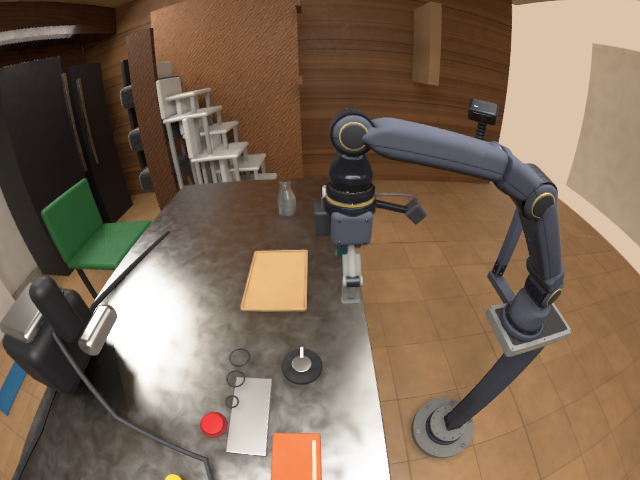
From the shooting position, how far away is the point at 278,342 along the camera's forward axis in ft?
2.514

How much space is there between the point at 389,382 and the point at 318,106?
124.23 inches

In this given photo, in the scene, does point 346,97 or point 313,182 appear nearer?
point 313,182

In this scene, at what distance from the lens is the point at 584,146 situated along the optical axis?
3.444m

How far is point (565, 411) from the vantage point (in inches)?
39.68

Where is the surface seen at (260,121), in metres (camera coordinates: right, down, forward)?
(-0.654, -1.302, 2.775)

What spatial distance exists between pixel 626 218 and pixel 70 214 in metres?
7.393

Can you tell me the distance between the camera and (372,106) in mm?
3239

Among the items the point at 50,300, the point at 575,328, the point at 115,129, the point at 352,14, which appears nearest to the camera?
the point at 50,300

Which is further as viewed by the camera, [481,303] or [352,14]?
[352,14]

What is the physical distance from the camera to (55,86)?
1622mm

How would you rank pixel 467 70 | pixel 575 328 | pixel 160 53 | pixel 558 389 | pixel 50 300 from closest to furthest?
pixel 50 300, pixel 558 389, pixel 575 328, pixel 160 53, pixel 467 70

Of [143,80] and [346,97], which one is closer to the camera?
[143,80]

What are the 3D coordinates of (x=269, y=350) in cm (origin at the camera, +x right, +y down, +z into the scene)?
(-14.6, 32.0, 74.2)

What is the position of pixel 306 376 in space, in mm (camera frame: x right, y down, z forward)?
(-35, 351, 646)

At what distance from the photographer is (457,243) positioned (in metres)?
2.549

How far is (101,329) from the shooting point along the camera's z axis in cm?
46.7

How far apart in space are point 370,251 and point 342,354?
180.6 centimetres

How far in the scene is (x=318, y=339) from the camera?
775mm

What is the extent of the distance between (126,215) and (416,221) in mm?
4078

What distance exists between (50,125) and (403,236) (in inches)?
157.03

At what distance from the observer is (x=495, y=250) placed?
243.2 centimetres

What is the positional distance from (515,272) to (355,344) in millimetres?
2241
